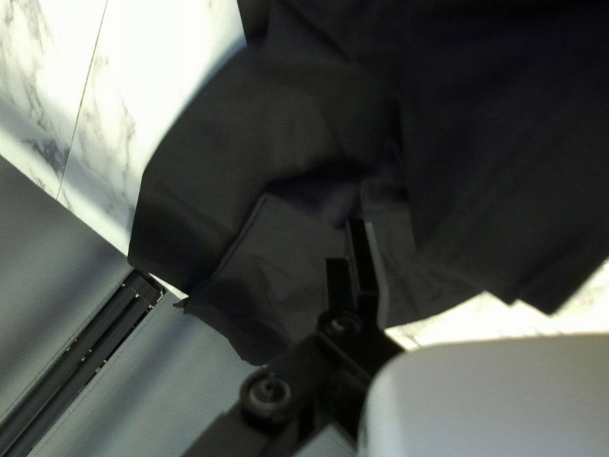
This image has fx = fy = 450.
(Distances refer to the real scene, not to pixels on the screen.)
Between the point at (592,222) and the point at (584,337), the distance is 81 millimeters.
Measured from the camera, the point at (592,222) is 147 millimeters away.
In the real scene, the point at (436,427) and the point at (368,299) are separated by 45 millimeters, point to point.
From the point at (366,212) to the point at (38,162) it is 426 millimeters.
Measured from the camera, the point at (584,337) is 81 millimeters away.
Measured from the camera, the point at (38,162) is 506 millimeters away.
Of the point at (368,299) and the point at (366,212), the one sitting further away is the point at (366,212).
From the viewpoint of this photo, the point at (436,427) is 68 millimeters away.
